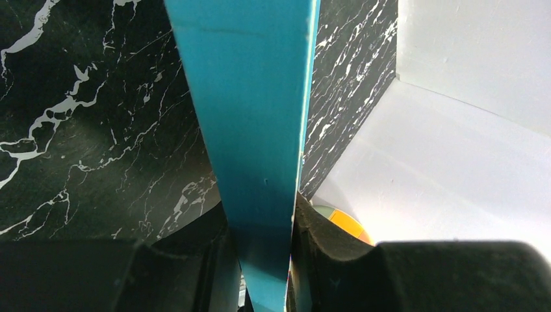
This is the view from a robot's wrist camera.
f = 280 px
The distance separating the board located at (245, 39) from the fingertips is 11 centimetres.
